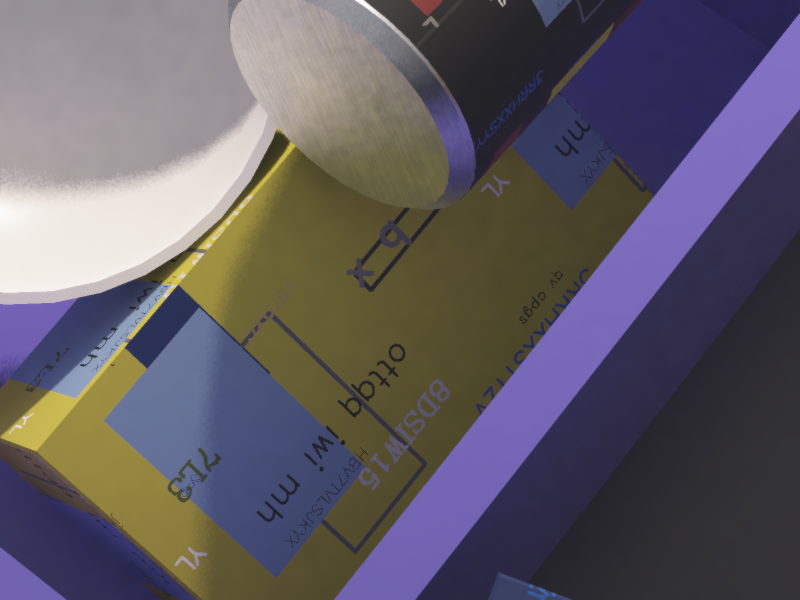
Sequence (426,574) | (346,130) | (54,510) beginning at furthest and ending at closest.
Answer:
(54,510)
(346,130)
(426,574)

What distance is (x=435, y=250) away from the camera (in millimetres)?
634

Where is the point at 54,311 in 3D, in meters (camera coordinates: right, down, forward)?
(-0.102, 0.003, 0.707)

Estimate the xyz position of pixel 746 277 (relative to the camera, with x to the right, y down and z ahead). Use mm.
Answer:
(97, -6, 673)

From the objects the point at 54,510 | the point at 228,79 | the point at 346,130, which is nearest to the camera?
the point at 346,130

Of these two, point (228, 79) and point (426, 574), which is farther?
point (228, 79)

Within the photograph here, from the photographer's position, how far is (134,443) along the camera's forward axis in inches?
23.64

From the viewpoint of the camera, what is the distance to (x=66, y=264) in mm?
628

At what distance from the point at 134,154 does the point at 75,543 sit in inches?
4.58

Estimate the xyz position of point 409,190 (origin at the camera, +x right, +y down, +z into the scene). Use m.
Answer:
(0.002, -0.026, 0.577)

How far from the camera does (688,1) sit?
0.737m

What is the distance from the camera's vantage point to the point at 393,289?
629 mm

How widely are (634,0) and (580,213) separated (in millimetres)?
81

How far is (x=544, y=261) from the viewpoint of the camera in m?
0.648

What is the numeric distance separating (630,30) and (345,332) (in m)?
0.166

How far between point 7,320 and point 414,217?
5.65 inches

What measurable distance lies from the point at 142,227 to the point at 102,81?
1.77 inches

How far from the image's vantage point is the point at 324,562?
62.5 centimetres

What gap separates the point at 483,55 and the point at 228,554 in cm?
15.1

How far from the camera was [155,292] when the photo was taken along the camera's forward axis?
0.611 meters

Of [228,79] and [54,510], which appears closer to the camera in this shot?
[228,79]

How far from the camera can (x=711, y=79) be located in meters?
0.729

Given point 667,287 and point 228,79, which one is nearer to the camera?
point 667,287
